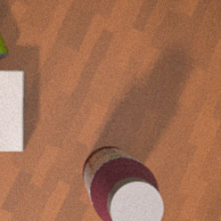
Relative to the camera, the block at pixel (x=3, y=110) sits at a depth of 27.6cm.
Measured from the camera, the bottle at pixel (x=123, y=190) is 20.7cm away.
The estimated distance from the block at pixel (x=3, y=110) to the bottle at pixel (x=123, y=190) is 12.0cm.
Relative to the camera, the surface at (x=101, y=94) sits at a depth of 31.6cm.
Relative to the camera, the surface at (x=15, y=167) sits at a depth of 30.7cm.
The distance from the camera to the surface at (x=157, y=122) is 32.4cm.
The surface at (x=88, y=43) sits 31.4cm from the camera.
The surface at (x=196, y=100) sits 32.9cm from the camera.
